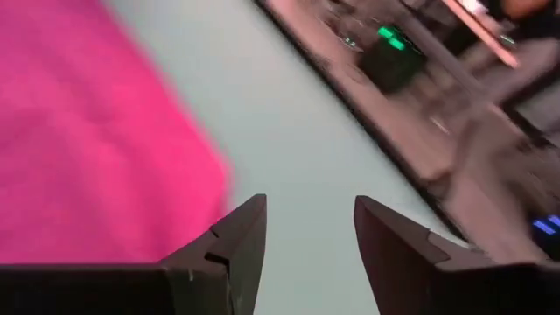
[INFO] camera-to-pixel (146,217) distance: 10 in
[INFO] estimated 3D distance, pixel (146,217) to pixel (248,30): 14 in
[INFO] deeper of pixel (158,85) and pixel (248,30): pixel (248,30)
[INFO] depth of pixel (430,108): 109 in
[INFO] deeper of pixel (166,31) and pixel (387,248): pixel (166,31)
